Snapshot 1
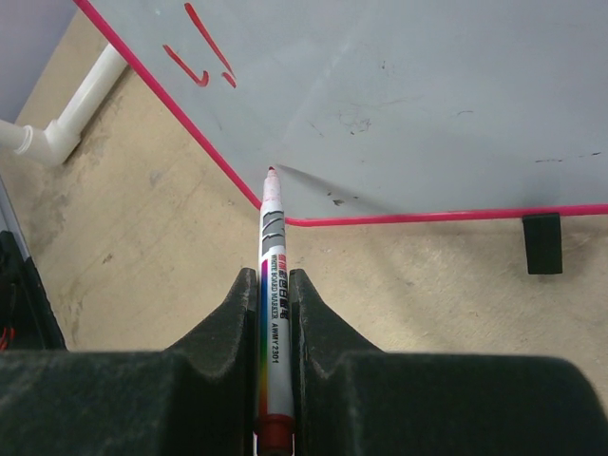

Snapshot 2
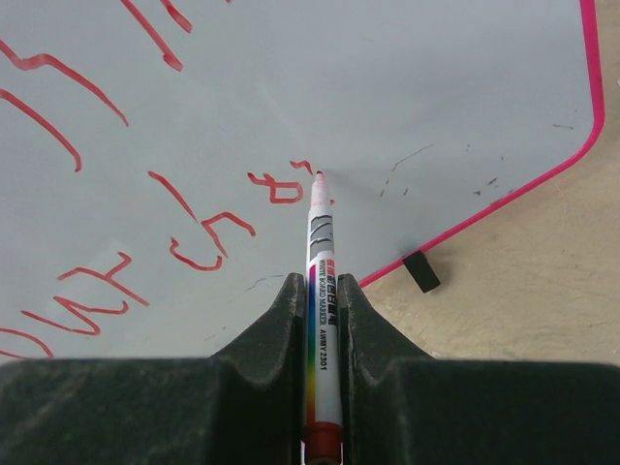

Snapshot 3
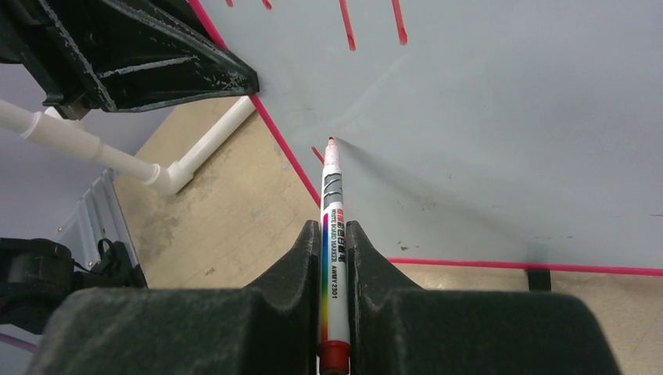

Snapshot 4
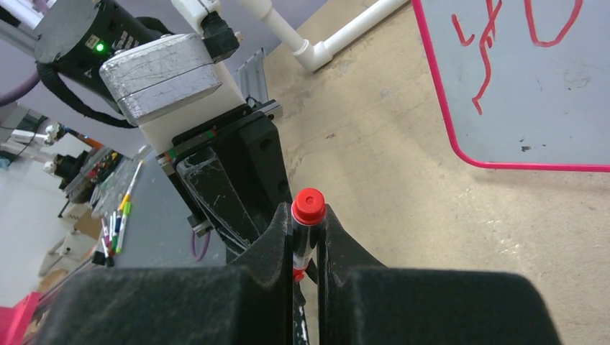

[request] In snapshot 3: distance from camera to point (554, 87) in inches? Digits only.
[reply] 5.7
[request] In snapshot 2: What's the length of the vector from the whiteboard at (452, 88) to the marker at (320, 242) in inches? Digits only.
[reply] 3.7
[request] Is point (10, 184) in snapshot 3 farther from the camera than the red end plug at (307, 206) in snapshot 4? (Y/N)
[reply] Y
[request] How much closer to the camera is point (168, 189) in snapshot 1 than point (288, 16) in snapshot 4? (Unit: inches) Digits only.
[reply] 11.8
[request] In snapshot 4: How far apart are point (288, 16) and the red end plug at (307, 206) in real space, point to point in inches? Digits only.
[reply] 25.6
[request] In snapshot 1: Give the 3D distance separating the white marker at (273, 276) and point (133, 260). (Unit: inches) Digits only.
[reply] 10.1
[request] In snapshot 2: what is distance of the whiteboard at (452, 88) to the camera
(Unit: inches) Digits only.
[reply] 7.2
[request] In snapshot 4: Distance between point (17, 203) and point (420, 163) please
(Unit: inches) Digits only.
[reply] 124.6
